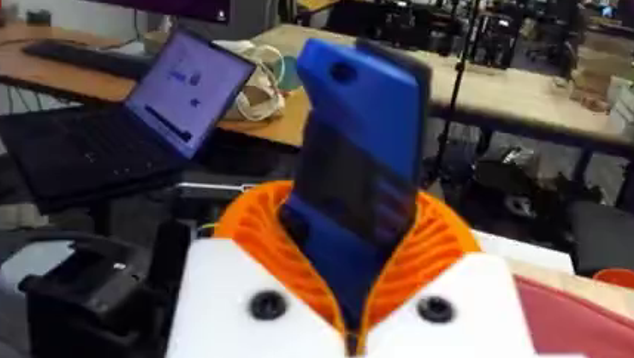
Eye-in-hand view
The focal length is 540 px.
What is the distance between the camera and the spot at <129, 15>?

2.87 m.

Please report the distance between the lens and the spot at <170, 8>.

1.83 m.

how far away is the spot at <452, 15> from the camera in this shot

3.80 m.

How much extra distance from the camera does the spot at <486, 159> have compared with the spot at <31, 79>?

0.87 m.

What's the 3D distance the spot at <83, 36> to the spot at <452, 15>?

2.63 m.

